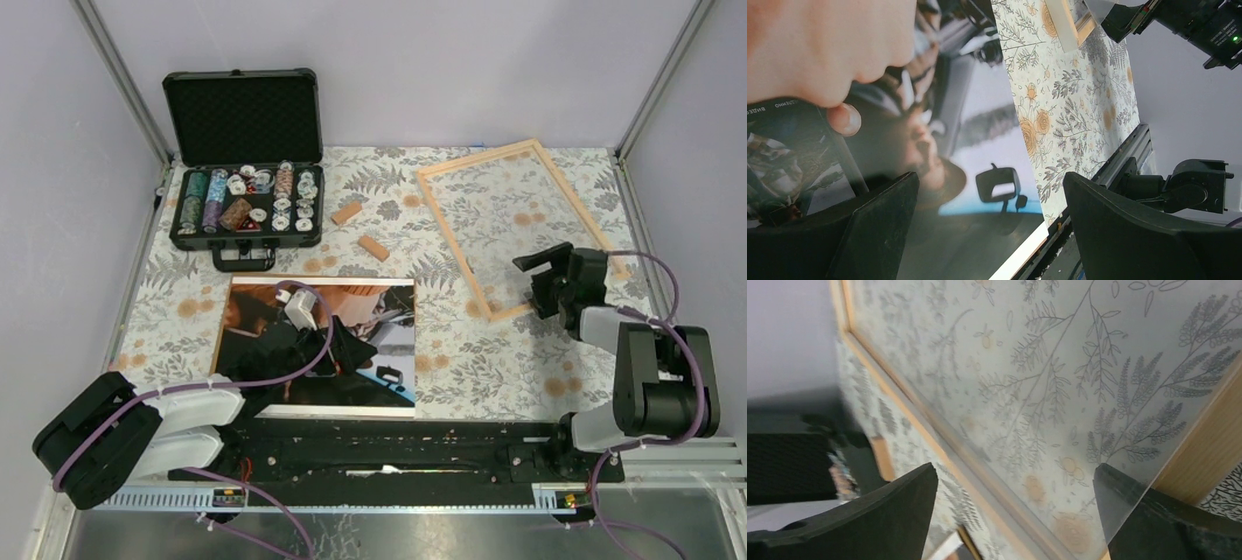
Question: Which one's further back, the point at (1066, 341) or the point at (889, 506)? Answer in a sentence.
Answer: Ranking the point at (1066, 341) and the point at (889, 506) by depth, the farther comes out as the point at (1066, 341).

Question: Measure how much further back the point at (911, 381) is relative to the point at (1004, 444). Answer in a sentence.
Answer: The camera's distance to the point at (911, 381) is greater than its distance to the point at (1004, 444) by 10.6 centimetres.

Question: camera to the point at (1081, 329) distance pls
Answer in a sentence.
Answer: The distance from the camera to the point at (1081, 329) comes out to 14.2 centimetres.

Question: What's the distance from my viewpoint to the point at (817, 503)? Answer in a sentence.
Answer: Relative to the camera, the point at (817, 503) sits at a depth of 89.8 centimetres.

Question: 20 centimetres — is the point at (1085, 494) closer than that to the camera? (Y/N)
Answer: Y

